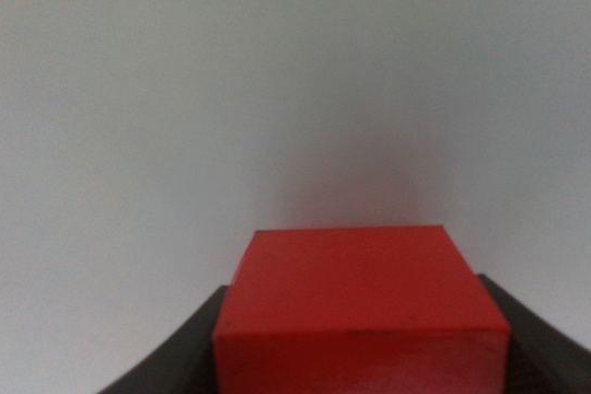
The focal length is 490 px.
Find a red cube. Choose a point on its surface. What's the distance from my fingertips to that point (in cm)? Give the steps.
Where the fingertips would meet: pixel (351, 318), depth ≈ 11.9 cm
Red cube: pixel (360, 313), depth ≈ 9.0 cm
Forward = object depth - fingertip depth = 9.0 - 11.9 = -2.9 cm
Right of the fingertips ≈ 0.1 cm
Down from the fingertips ≈ -0.8 cm
Distance = sqrt(forward^2 + right^2 + down^2) = sqrt((-2.9)^2 + 0.1^2 + (-0.8)^2) = 3.0 cm
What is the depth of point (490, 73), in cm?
13.2
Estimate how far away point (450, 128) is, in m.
0.136
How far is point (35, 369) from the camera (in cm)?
15.8
